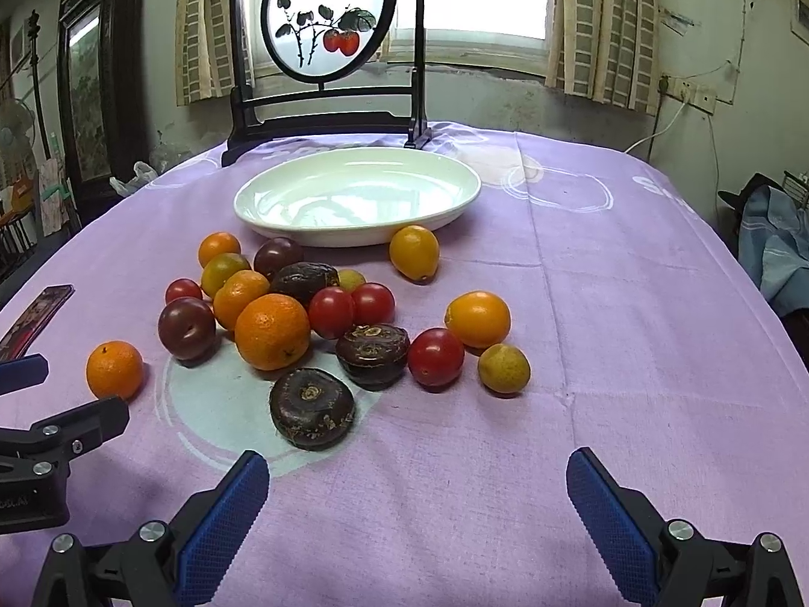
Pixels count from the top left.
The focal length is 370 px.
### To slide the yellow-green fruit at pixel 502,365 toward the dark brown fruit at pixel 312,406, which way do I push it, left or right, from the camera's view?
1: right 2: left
2

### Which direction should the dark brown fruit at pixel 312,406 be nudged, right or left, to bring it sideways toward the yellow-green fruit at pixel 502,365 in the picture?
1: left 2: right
2

